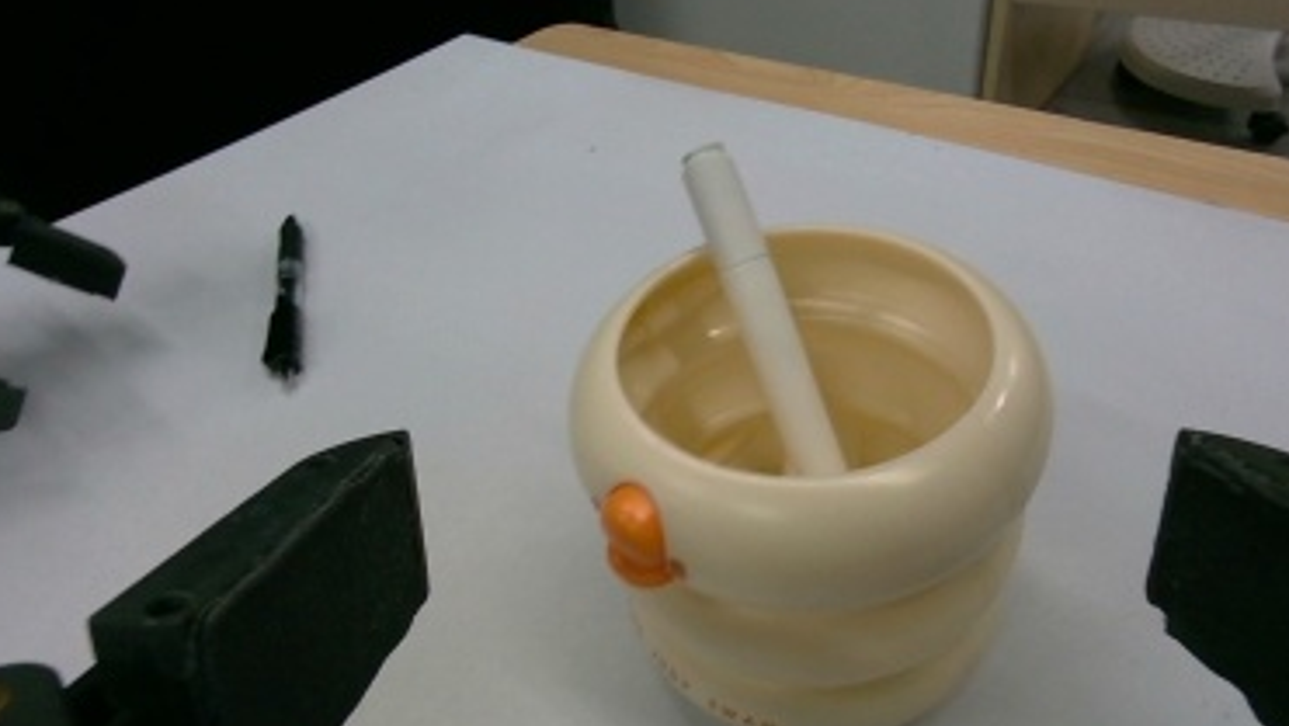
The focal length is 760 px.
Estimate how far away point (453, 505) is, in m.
0.27
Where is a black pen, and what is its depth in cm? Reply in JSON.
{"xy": [283, 338], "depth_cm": 33.2}
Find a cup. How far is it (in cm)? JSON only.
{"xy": [814, 581], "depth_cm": 13.3}
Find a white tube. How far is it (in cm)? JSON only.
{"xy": [713, 185], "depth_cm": 17.3}
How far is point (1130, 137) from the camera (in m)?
0.43
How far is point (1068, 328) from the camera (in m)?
0.29
